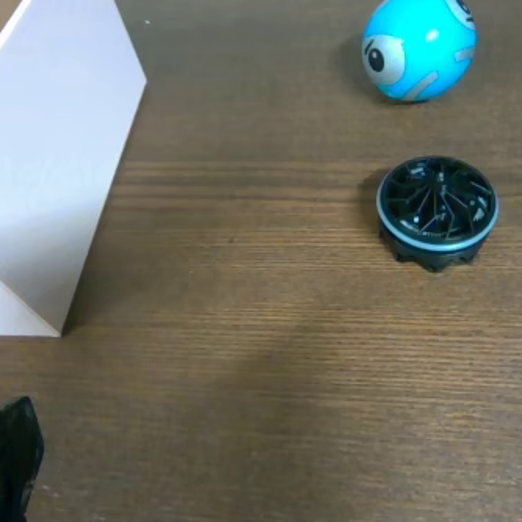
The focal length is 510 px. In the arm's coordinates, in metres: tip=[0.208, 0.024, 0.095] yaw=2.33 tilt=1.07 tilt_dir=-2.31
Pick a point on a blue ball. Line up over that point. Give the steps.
Blue ball: pixel (419, 41)
Spot straight below the gripper: (321, 513)
Gap right in the image ≈ 0.060 m
Gap up in the image ≈ 0.205 m
Image right, in the arm's axes = (cos(yaw), sin(yaw)) = (cos(2.33), sin(2.33)) = (-0.688, 0.725)
Image up, in the arm's axes = (-sin(yaw), cos(yaw)) = (-0.725, -0.688)
Move = gap right × image right + gap up × image up = 0.060 × (-0.688, 0.725) + 0.205 × (-0.725, -0.688) = (-0.190, -0.098) m
Target = tip + move = (0.208, 0.024) + (-0.190, -0.098) = (0.018, -0.074) m
Distance to move = √((-0.190)² + (-0.098)²) = 0.214 m
Lined up already (within 0.02 m)? 0.214 ≥ 0.02, so no
